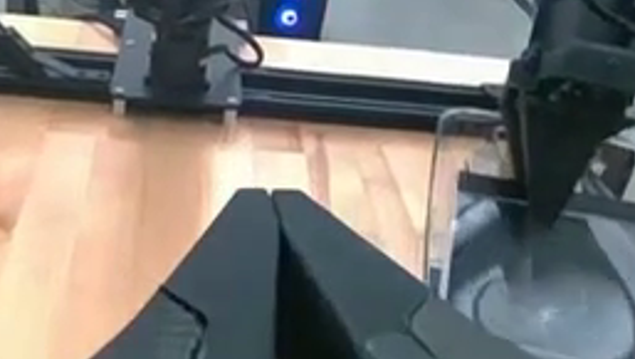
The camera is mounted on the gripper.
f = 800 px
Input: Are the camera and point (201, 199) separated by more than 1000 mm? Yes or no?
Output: no
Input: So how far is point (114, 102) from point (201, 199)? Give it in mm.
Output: 157 mm
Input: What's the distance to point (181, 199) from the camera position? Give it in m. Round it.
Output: 0.65 m
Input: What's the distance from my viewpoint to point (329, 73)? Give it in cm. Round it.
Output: 85 cm
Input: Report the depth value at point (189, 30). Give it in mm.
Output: 738 mm
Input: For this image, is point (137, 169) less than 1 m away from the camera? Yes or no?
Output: yes
